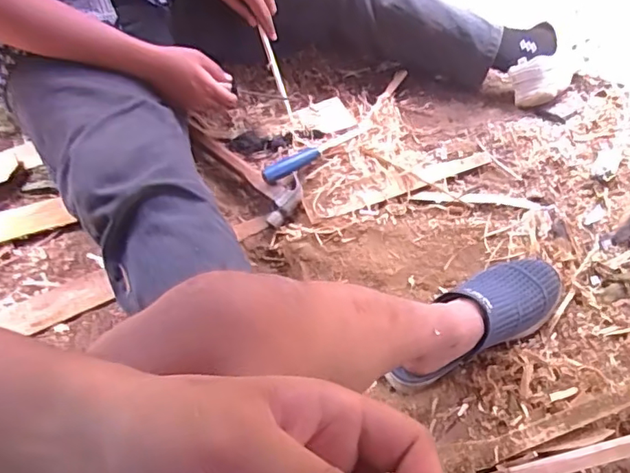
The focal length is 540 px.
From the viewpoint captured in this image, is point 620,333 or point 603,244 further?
point 603,244

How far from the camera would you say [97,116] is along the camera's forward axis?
835mm

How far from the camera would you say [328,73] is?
1133 millimetres

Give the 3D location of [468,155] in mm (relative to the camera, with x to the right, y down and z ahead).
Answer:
(268, -139, 916)

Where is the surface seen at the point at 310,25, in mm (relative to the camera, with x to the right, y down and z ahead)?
(2, -397, 1073)

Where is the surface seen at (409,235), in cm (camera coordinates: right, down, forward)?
(15.3, -0.1, 84.0)

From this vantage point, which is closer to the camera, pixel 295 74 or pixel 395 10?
pixel 395 10

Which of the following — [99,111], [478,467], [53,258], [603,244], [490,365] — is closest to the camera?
[478,467]

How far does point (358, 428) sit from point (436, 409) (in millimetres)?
494

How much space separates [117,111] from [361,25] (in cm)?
46.7

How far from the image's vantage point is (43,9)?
2.888ft

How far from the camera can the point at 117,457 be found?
19.5 cm

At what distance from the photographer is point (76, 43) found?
902mm

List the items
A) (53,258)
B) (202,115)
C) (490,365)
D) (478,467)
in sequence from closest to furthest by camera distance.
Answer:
(478,467) → (490,365) → (53,258) → (202,115)

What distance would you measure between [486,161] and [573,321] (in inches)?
12.90

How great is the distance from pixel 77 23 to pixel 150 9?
0.428ft

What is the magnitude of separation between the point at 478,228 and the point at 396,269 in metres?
0.147

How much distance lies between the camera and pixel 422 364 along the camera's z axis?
2.135ft

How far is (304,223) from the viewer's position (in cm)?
90.1

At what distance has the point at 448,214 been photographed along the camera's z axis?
2.805ft

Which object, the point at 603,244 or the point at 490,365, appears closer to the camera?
the point at 490,365

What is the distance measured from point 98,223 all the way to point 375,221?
388 mm

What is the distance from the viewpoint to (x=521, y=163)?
894 mm
